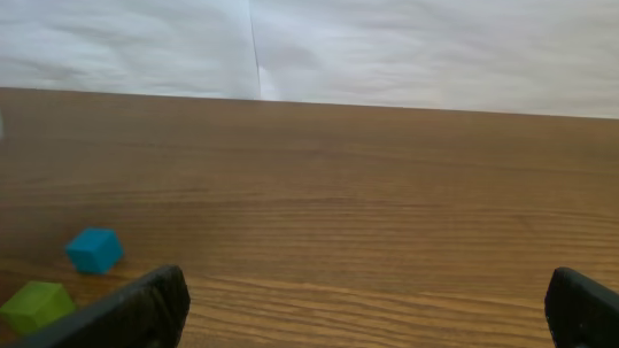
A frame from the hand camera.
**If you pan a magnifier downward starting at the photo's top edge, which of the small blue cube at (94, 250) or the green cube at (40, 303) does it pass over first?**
The small blue cube.

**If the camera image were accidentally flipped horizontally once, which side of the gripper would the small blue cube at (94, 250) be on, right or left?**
Right.

